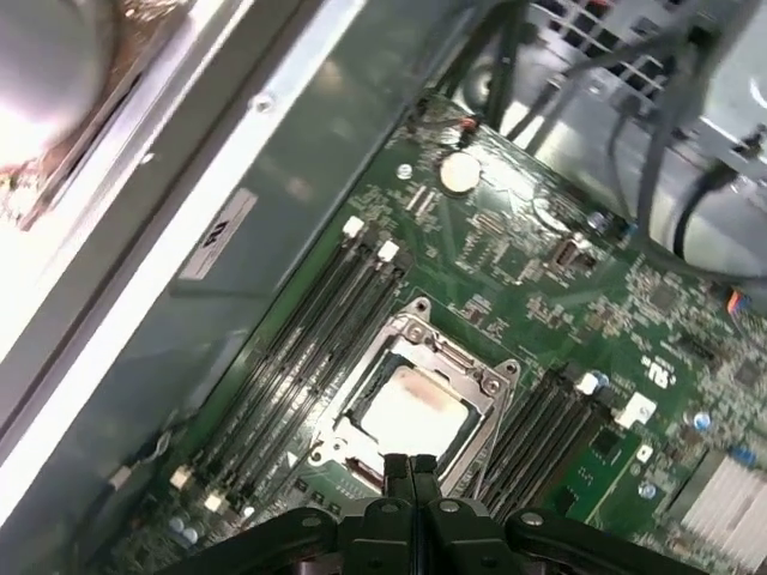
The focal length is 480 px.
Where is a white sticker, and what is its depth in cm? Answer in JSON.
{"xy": [200, 270], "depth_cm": 13.8}
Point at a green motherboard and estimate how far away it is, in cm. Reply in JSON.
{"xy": [638, 380], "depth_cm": 24.2}
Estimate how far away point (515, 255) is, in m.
0.24
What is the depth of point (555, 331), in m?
0.24
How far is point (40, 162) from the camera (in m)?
0.27
